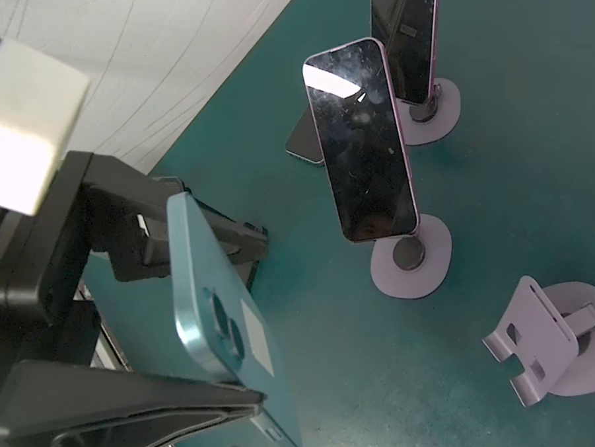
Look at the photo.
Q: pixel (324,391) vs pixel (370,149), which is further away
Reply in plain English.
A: Pixel (324,391), by depth.
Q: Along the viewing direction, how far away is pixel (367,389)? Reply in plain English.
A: Depth: 39.5 cm.
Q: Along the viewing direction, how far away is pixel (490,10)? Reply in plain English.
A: It's 49.2 cm away.
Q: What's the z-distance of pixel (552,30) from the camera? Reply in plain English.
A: Pixel (552,30) sits about 43.5 cm away.
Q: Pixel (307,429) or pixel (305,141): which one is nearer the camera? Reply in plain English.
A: Pretty sure it's pixel (307,429).
